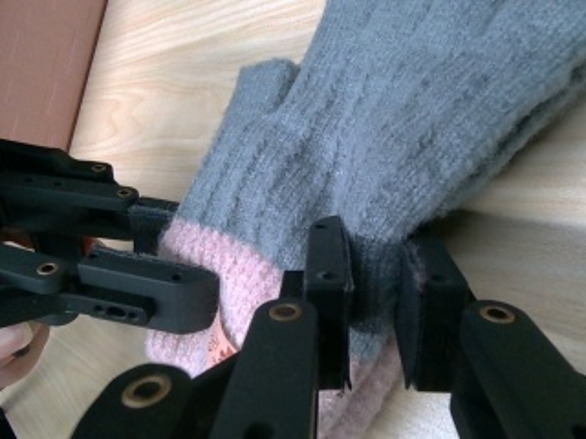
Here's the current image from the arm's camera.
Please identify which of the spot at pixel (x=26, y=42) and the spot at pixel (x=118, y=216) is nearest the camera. The spot at pixel (x=118, y=216)
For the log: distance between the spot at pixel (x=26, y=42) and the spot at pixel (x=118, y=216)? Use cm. 25.3 centimetres
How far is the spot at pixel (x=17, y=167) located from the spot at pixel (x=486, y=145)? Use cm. 17.6 centimetres
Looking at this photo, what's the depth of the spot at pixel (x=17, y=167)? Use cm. 17.0 centimetres
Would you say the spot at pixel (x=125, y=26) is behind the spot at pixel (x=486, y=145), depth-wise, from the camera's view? Yes
